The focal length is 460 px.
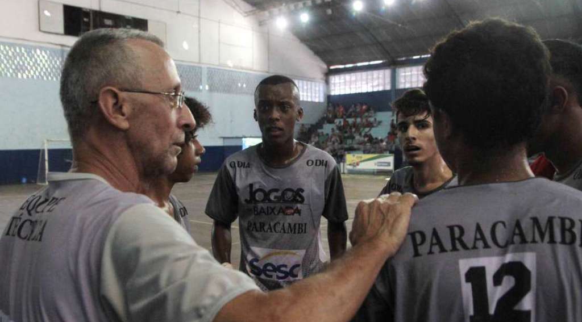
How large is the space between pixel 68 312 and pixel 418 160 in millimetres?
2324

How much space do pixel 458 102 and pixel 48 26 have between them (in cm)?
2046

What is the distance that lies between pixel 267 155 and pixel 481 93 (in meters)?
2.16

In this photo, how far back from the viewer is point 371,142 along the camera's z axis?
25564 millimetres

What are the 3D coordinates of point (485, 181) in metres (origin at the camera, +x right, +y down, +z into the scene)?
(0.55, 0.06, 1.32)

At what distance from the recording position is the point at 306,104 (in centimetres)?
3002

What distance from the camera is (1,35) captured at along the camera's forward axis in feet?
56.4

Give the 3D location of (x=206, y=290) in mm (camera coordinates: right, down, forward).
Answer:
(-178, 272, 966)

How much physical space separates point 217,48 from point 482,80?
24.1 meters

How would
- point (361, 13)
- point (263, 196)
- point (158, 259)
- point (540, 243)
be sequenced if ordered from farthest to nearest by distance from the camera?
1. point (361, 13)
2. point (263, 196)
3. point (540, 243)
4. point (158, 259)

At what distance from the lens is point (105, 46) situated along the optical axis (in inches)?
52.6

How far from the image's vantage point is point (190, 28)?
2281 cm

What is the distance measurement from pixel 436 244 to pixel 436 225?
0.17 feet

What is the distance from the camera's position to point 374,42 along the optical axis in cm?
2628

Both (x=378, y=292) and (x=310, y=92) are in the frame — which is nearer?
(x=378, y=292)

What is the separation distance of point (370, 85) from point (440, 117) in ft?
94.8

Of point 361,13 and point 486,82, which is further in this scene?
point 361,13

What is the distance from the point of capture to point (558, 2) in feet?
64.4

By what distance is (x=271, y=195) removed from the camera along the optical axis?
3149mm

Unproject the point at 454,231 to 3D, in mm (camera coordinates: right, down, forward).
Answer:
(437, 190, 1233)

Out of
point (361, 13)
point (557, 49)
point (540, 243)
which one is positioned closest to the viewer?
point (540, 243)

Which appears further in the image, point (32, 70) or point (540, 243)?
point (32, 70)

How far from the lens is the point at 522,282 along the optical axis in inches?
47.0
